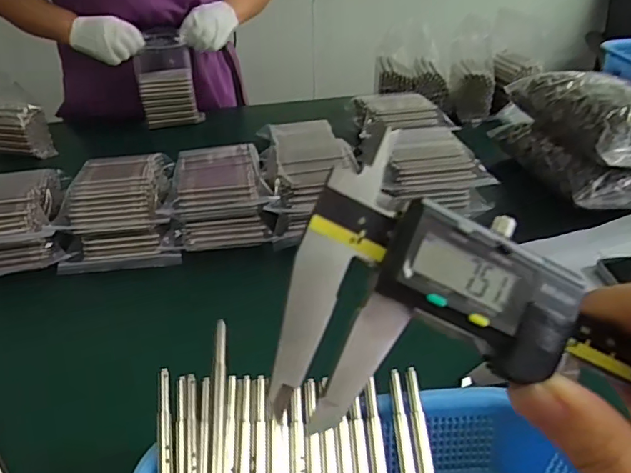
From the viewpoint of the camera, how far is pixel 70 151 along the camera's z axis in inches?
44.21

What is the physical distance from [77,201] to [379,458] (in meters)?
0.484

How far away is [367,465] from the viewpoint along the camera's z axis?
1.080 ft

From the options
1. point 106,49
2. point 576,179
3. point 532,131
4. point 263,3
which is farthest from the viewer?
point 263,3

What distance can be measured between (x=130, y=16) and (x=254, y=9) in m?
0.282

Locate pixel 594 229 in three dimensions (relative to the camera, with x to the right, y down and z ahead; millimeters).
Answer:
(354, -9, 689)

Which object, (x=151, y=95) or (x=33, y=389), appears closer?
(x=33, y=389)

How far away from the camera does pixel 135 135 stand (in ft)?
3.343

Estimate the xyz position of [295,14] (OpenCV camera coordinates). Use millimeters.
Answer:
(-80, -859, 1990)

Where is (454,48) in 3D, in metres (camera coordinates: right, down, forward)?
(0.264, -0.359, 1.006)

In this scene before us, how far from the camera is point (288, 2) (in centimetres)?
200.5

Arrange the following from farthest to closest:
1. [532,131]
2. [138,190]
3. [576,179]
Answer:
[532,131] → [576,179] → [138,190]

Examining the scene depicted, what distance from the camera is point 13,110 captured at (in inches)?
34.68

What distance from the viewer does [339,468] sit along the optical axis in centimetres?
32.8

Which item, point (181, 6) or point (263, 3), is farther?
point (263, 3)

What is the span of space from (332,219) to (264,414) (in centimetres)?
23.5

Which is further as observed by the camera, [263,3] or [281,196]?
[263,3]

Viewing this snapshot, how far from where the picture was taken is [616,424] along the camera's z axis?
145 millimetres

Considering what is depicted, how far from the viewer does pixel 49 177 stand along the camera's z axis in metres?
0.682

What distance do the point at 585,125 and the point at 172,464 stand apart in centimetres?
62.6

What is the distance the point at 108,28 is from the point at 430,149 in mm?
593

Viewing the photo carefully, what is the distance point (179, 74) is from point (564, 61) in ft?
5.733

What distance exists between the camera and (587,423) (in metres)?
0.145
